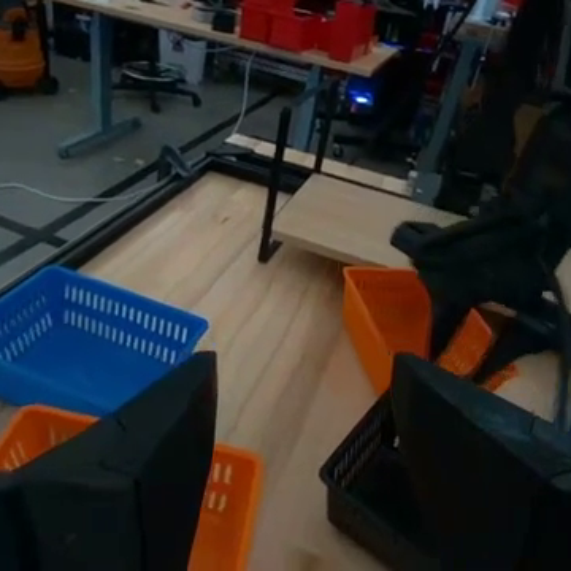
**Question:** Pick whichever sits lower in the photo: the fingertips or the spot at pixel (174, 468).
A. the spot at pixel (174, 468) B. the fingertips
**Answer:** A

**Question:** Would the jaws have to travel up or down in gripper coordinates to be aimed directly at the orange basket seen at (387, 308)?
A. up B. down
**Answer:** B

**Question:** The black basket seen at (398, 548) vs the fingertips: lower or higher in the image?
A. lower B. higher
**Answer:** A

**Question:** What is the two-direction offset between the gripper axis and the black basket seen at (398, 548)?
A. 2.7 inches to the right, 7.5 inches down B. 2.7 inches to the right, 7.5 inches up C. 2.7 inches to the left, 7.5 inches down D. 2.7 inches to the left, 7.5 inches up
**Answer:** A

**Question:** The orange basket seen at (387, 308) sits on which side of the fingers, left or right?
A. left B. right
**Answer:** B

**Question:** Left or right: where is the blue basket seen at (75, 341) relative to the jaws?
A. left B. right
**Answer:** A

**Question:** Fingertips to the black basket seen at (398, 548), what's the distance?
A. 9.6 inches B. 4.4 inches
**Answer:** A

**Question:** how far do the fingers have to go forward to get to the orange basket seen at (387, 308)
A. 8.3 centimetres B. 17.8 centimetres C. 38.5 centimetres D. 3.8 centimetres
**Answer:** C

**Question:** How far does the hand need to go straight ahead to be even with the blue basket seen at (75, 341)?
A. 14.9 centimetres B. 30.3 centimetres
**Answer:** B

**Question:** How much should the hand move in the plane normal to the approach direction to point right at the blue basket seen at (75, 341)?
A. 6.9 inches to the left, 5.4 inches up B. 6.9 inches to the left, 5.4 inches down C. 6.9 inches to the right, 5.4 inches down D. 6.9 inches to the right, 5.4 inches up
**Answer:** B

